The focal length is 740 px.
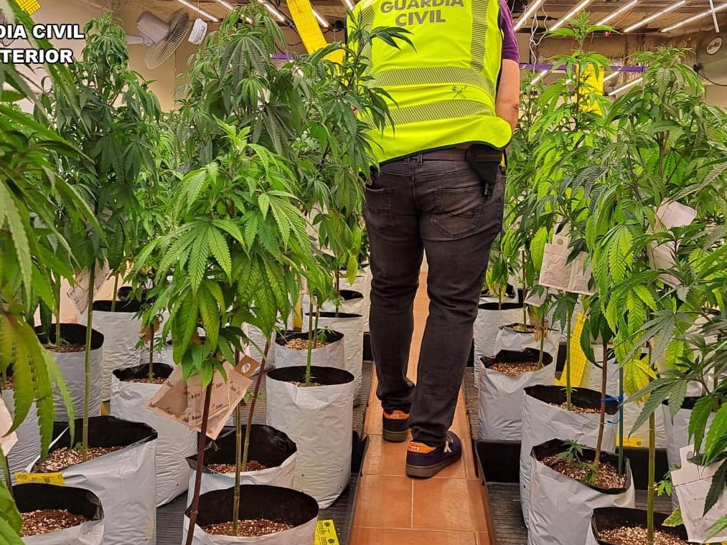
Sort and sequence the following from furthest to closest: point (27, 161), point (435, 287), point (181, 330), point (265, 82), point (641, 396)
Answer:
point (435, 287)
point (265, 82)
point (181, 330)
point (641, 396)
point (27, 161)

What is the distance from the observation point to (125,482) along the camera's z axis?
1834 mm

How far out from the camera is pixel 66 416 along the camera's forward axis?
2.58 m

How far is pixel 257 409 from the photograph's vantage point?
127 inches

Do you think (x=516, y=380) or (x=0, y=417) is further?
(x=516, y=380)

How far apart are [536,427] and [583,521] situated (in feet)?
1.59

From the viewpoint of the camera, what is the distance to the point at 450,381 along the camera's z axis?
2.47 m

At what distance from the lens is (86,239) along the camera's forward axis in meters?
1.99

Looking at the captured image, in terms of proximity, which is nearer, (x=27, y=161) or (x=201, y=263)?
(x=27, y=161)

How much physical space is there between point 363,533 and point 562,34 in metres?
1.54

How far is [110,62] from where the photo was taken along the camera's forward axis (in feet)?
6.64

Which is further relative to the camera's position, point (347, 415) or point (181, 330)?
point (347, 415)

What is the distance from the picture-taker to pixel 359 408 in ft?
10.5

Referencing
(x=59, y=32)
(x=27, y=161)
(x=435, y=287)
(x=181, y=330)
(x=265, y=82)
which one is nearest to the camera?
(x=27, y=161)

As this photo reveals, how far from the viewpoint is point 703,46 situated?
12150 mm

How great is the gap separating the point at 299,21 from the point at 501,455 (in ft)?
10.4

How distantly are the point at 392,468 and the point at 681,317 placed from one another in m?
1.73

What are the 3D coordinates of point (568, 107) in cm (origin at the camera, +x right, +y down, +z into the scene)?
(61, -49, 216)

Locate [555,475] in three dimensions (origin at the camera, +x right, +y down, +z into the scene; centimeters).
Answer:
(46, 49, 179)

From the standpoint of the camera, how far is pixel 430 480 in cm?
259

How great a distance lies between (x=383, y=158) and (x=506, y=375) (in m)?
0.90

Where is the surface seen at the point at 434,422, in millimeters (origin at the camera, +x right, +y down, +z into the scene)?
(244, 514, 2537)

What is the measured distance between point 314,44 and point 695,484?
3.87 metres
